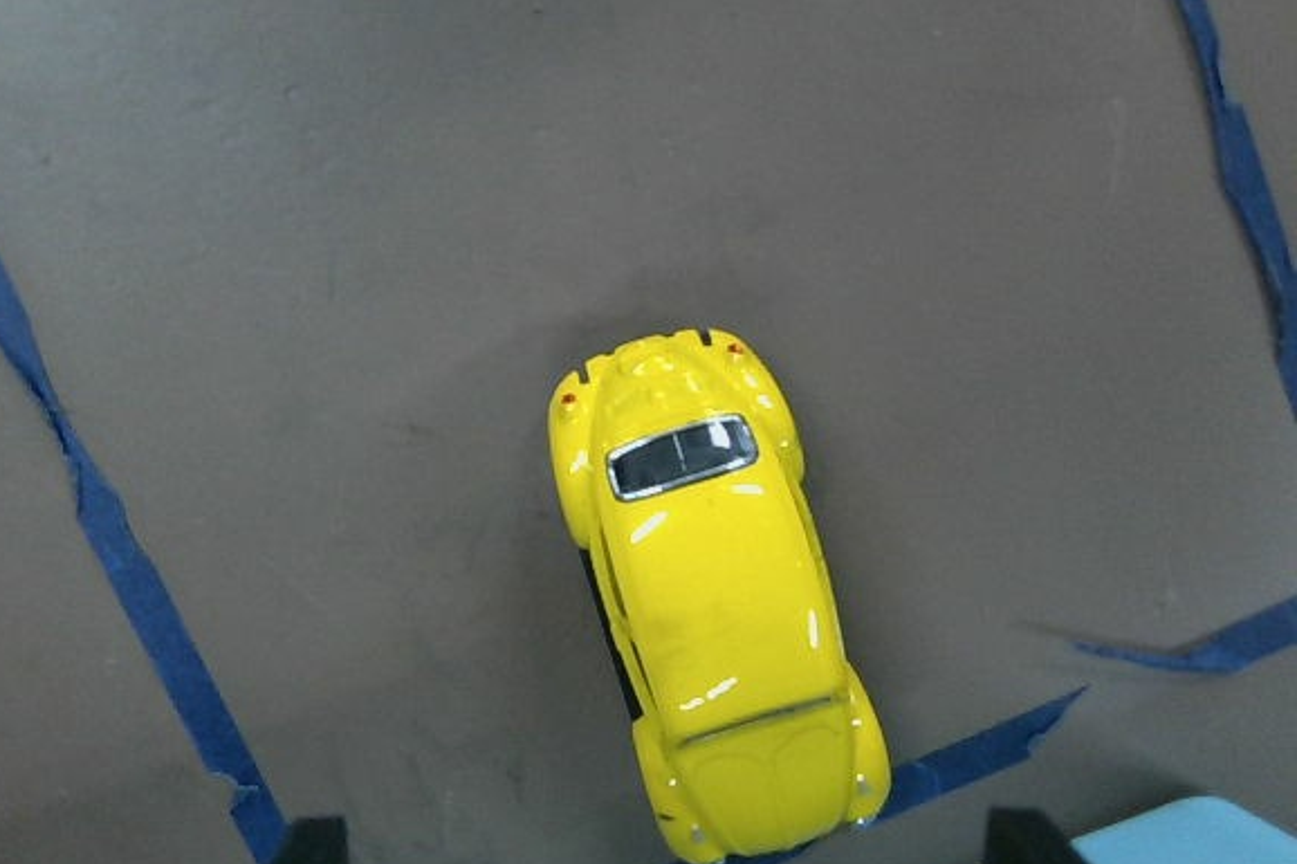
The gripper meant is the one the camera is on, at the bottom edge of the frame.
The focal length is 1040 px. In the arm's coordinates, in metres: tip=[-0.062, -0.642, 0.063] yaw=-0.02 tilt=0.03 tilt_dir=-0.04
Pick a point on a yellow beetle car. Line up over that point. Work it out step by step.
Yellow beetle car: at (676, 452)
Where the gripper would land: (642, 750)
Gap right in the picture ≈ 0.006 m
Gap up in the picture ≈ 0.058 m
Picture right, in the arm's axes = (cos(yaw), sin(yaw)) = (cos(-0.02), sin(-0.02)) = (1.000, -0.020)
Picture up, in the arm's axes = (-sin(yaw), cos(yaw)) = (0.020, 1.000)
Move = gap right · picture right + gap up · picture up = 0.006 · (1.000, -0.020) + 0.058 · (0.020, 1.000) = (0.007, 0.058) m
Goal = tip + move = (-0.062, -0.642) + (0.007, 0.058) = (-0.055, -0.584) m
Length of the move = √(0.007² + 0.058²) = 0.058 m
Lined up before moving (within 0.02 m)? 0.058 ≥ 0.02, so no
